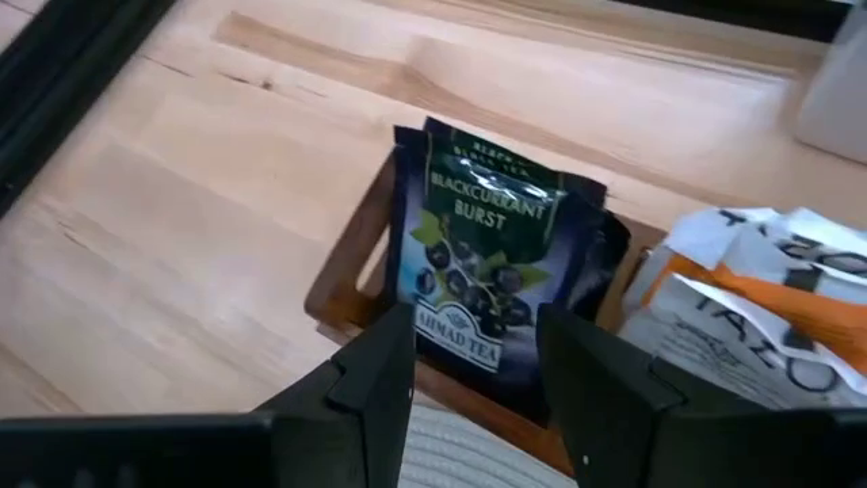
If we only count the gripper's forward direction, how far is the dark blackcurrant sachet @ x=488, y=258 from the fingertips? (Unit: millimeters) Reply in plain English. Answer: Around 22 millimeters forward.
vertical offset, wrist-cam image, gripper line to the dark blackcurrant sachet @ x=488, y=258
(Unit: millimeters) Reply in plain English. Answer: Roughly 8 millimeters up.
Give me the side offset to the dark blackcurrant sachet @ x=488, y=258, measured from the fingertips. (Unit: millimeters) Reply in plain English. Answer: Roughly 4 millimeters right for the dark blackcurrant sachet @ x=488, y=258.
